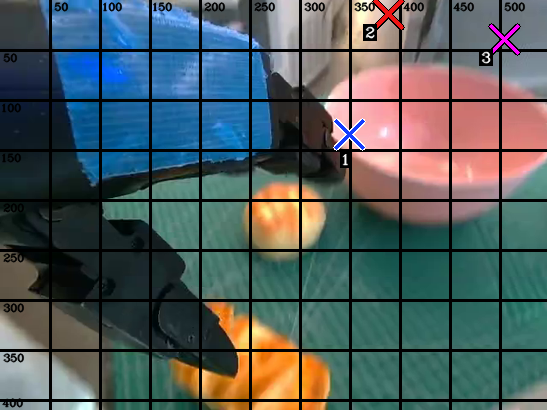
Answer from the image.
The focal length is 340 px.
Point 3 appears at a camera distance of 96 cm.
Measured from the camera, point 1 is 37 cm away.
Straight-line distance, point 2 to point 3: 231 cm.
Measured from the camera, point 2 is 290 cm away.
